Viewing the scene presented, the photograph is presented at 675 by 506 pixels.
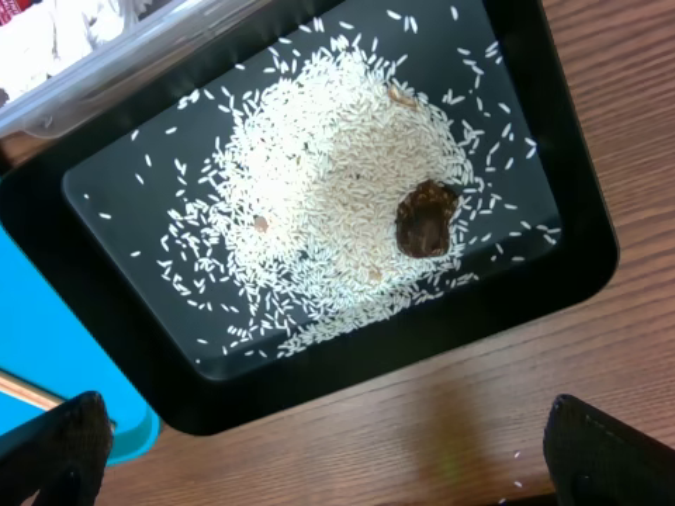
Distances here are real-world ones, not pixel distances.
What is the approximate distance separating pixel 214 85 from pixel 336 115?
0.065 metres

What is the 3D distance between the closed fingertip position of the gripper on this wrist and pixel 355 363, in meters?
0.182

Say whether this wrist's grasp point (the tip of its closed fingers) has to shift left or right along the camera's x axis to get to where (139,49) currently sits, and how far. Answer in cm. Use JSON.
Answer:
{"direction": "left", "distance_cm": 5.8}

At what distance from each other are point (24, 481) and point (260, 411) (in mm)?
220

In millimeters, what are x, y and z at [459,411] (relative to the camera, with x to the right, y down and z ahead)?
(82, 107, 312)

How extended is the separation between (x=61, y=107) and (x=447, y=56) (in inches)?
7.51

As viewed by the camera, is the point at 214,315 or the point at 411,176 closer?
the point at 411,176

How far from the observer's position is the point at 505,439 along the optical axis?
12.55 inches

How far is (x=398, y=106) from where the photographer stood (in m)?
0.230

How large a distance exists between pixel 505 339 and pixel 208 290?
187 mm

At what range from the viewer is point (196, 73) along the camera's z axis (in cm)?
22.1

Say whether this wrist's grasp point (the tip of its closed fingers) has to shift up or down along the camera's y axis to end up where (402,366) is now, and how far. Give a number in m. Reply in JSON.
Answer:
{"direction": "down", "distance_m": 0.029}

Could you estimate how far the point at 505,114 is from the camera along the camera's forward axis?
0.230m

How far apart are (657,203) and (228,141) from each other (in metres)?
0.232

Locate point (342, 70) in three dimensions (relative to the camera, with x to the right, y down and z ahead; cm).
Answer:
(0.2, -9.0, 22.5)

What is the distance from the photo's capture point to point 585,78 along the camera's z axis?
0.224 m

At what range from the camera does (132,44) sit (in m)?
0.136

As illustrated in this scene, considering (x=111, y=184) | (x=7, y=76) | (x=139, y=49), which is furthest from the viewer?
(x=111, y=184)

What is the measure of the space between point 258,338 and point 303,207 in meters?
0.096

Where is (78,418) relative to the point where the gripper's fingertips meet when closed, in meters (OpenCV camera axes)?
(-0.045, -0.004, -0.012)

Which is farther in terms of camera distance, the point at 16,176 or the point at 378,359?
the point at 378,359

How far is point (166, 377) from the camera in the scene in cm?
29.0

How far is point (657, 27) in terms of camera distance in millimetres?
213

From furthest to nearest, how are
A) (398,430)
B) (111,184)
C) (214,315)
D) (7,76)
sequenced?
1. (398,430)
2. (214,315)
3. (111,184)
4. (7,76)

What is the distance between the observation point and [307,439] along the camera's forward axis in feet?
1.089

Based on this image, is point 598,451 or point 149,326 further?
point 149,326

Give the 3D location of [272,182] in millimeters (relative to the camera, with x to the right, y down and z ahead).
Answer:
(-36, -39, 250)
